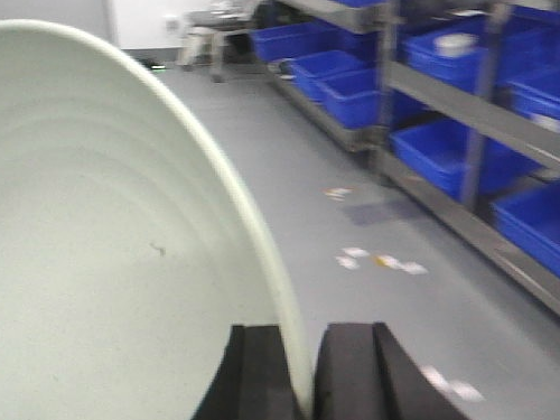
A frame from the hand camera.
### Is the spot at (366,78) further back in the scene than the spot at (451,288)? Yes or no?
Yes.

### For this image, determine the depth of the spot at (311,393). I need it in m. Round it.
Depth: 0.1m.

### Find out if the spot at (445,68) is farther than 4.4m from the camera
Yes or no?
No.

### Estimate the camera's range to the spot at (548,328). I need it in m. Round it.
Looks like 1.6m.

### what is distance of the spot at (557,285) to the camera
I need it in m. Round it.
Somewhere near 1.6m.

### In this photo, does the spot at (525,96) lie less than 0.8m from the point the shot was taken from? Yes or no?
No.

